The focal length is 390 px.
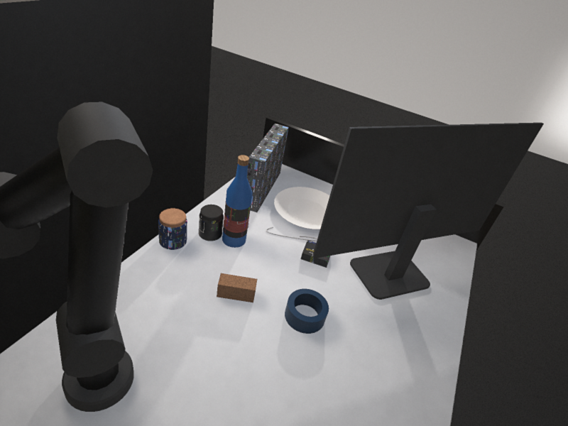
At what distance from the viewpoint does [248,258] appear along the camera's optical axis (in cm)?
120.4

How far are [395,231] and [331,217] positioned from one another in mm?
242

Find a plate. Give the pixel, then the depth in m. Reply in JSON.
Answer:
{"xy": [302, 206], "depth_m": 1.461}

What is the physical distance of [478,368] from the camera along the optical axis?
2.142 metres

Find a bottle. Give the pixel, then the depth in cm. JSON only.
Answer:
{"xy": [237, 206], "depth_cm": 113.5}

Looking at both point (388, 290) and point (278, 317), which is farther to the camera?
point (388, 290)

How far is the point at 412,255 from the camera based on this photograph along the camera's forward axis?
117.2cm

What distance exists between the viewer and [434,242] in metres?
1.424

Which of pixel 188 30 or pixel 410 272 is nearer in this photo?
pixel 410 272

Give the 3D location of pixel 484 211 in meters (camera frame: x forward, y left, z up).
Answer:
(1.223, -0.624, 0.006)

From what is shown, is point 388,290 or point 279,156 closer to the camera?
point 388,290

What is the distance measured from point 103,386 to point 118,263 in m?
0.321

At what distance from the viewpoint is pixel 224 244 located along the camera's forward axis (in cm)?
123.4

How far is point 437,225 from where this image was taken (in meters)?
1.171

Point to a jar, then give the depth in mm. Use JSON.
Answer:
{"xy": [211, 222], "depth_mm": 1185}

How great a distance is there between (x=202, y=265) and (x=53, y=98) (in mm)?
608

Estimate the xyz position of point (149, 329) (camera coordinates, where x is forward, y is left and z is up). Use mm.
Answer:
(955, 327, -282)

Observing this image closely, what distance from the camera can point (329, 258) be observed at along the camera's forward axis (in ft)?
4.012

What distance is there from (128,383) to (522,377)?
85.42 inches

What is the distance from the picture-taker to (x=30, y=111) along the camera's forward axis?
1.019m
